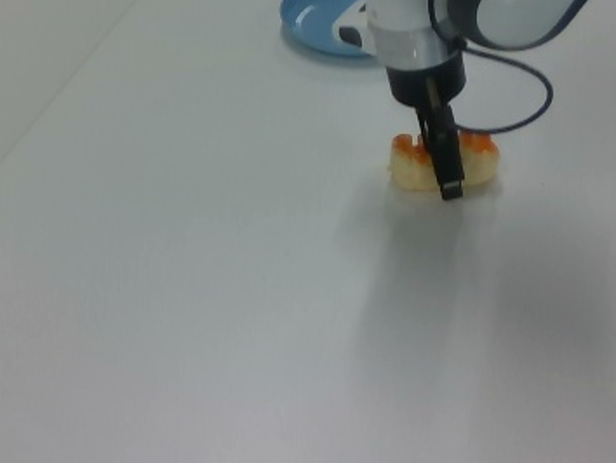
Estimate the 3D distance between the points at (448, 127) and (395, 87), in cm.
6.6
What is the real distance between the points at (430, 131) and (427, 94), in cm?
4.3
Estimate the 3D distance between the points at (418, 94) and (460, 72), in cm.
4.6
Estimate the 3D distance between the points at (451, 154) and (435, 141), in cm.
2.1
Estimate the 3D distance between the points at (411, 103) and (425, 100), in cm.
1.5
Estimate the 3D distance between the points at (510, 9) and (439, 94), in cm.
19.3
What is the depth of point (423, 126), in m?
1.070
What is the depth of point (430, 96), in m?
1.028
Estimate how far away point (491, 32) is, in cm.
86.3
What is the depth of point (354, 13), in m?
1.049
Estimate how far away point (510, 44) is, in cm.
86.9
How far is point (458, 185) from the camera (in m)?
1.087
